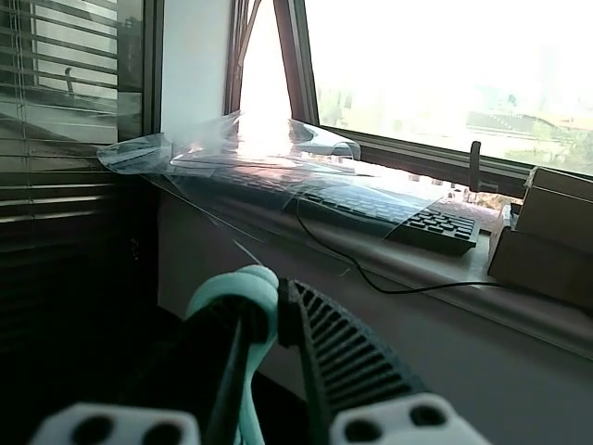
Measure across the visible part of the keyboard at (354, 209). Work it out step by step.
True size ≈ 32.3 cm
Endpoints: (210, 177), (477, 236)
Size in pixels = √((477 - 210)² + (236 - 177)²) = 273 px
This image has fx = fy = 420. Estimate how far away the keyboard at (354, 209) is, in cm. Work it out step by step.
Distance = focal length × true size / size in pixels = 420 × 32.3 / 273 = 49.7 cm
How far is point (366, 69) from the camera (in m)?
0.851
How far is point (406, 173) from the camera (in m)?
0.838
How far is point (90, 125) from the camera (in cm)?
58.9
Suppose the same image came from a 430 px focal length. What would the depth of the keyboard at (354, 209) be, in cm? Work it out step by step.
Distance = focal length × true size / size in pixels = 430 × 32.3 / 273 = 50.9 cm
